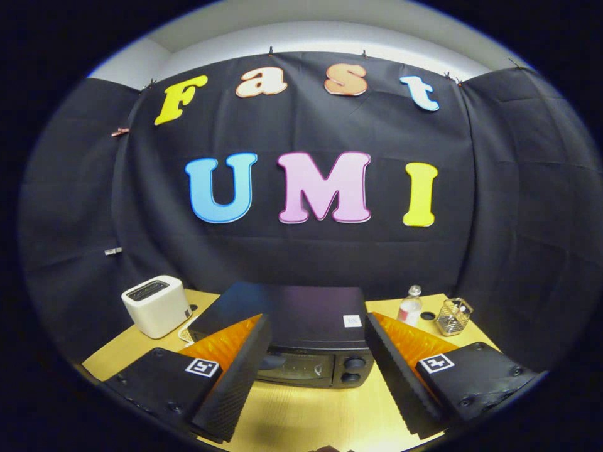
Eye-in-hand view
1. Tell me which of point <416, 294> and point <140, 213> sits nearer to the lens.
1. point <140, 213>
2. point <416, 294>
2
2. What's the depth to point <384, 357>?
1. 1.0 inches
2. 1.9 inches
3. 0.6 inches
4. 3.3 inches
4
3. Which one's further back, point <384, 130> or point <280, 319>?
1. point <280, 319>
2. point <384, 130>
2
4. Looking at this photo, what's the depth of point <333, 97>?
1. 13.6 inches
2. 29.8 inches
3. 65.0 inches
2
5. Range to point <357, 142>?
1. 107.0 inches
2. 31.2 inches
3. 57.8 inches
2
